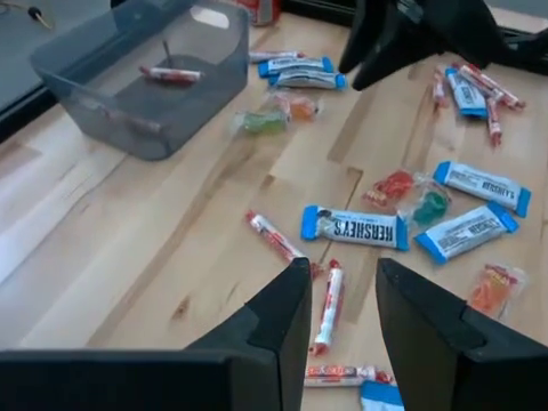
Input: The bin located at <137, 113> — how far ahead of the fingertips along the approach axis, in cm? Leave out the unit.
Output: 24.0
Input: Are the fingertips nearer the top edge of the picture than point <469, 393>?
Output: yes
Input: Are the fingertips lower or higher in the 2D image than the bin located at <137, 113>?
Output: lower
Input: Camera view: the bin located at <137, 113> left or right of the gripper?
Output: left
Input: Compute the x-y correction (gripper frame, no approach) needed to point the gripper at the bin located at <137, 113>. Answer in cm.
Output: 16.6 to the left; 2.3 up
